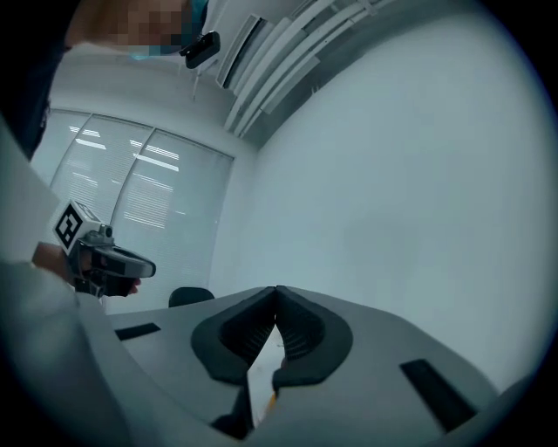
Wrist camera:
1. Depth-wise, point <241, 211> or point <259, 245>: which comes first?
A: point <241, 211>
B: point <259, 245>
B: point <259, 245>
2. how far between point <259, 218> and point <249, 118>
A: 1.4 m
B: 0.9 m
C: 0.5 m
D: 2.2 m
A: 1.4 m
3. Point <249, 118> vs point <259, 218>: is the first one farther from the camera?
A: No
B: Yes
B: Yes
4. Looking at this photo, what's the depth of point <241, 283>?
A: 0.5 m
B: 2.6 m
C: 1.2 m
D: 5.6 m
C: 1.2 m
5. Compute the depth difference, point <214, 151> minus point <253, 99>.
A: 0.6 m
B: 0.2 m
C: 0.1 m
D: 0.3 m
D: 0.3 m
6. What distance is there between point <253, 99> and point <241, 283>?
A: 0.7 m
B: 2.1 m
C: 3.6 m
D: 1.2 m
B: 2.1 m
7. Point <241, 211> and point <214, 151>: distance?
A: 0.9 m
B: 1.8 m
A: 0.9 m
